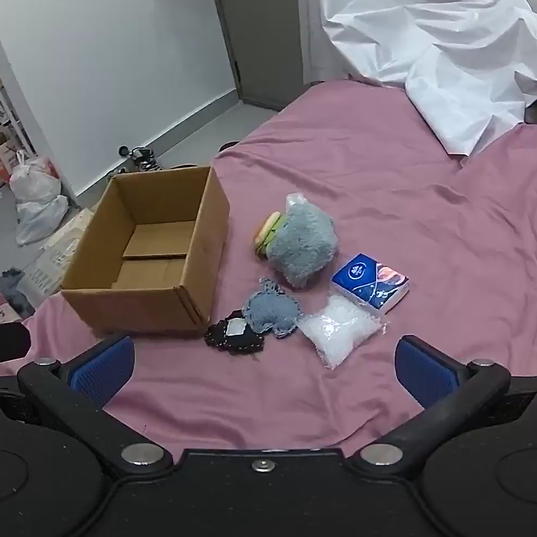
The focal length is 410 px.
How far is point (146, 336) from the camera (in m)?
0.44
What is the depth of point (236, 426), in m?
0.34
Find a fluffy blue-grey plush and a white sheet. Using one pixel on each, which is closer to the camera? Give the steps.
Fluffy blue-grey plush: pixel (301, 247), depth ≈ 40.2 cm
White sheet: pixel (389, 13), depth ≈ 73.9 cm
Compare the depths: 40.2 < 73.9
Answer: fluffy blue-grey plush
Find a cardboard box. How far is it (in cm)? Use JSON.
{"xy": [144, 266], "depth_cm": 50.8}
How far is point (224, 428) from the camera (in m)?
0.34
